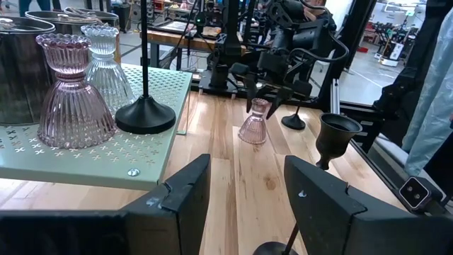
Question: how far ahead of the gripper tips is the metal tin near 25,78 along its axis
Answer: about 4.7 in

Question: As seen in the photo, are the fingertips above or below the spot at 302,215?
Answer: above

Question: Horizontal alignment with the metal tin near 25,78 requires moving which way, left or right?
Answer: left

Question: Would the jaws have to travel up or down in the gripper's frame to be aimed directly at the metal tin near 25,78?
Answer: up

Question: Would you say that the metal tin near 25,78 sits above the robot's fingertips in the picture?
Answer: yes

